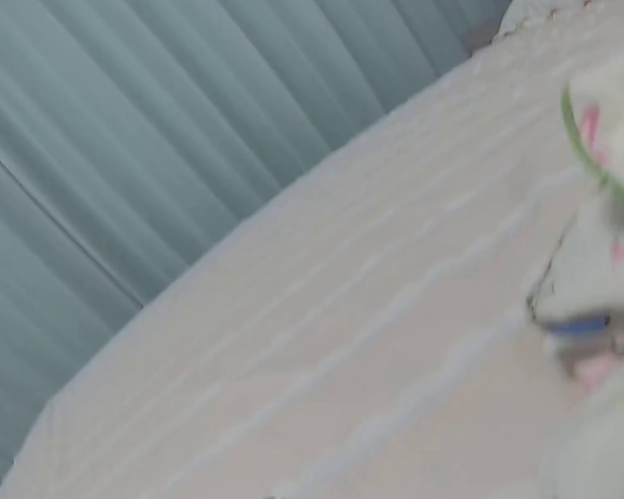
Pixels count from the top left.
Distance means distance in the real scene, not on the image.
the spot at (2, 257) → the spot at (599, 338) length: 1.640 m
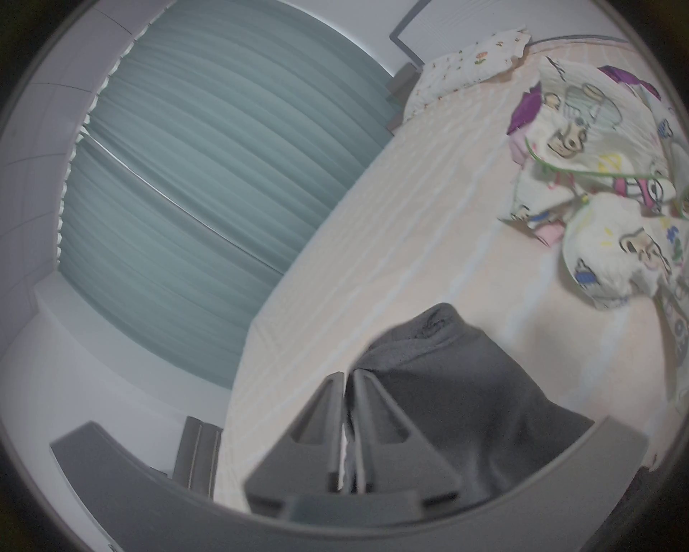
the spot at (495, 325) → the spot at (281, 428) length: 0.365 m
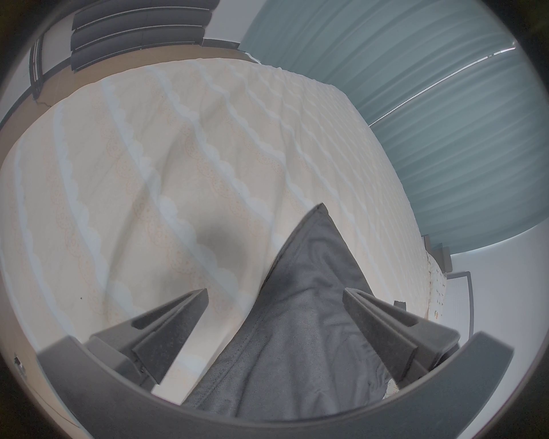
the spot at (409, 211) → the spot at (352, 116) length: 0.733 m
